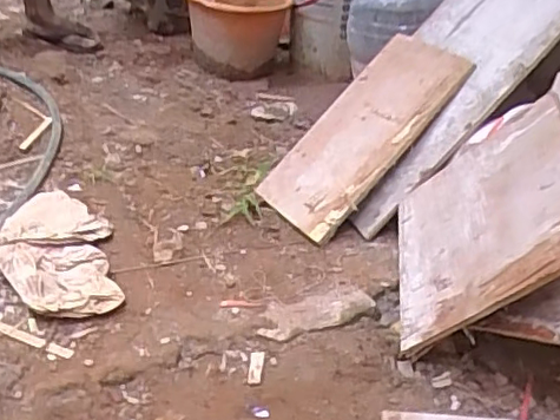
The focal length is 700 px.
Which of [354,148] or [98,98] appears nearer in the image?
[354,148]

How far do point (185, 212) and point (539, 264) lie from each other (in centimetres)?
75.2

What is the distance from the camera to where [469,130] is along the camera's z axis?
1.274 meters

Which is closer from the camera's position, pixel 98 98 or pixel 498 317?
pixel 498 317

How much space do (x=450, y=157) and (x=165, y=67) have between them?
48.67 inches

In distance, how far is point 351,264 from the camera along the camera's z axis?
1275mm

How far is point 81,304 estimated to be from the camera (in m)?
1.153

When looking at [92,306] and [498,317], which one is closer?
[498,317]

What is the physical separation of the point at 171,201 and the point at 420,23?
68.1 cm

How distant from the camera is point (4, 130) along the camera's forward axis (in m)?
1.848

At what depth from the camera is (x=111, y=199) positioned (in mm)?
1496

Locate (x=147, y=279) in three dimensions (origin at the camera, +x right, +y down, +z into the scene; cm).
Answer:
(-23.6, 12.3, 124.3)

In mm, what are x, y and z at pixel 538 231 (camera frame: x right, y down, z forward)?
(334, 28, 918)

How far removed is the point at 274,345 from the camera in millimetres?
1094

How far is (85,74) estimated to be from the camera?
216.2 centimetres

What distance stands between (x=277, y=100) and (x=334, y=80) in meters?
0.174

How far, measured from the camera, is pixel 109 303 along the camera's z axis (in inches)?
45.48

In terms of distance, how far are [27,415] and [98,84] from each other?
50.52 inches

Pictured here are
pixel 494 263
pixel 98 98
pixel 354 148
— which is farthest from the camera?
pixel 98 98

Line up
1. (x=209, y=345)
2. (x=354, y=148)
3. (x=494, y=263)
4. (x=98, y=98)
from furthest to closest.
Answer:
(x=98, y=98)
(x=354, y=148)
(x=209, y=345)
(x=494, y=263)

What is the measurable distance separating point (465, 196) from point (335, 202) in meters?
0.272

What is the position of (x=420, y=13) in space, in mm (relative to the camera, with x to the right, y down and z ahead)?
(309, -433, 1555)

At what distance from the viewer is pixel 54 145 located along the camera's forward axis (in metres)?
1.741
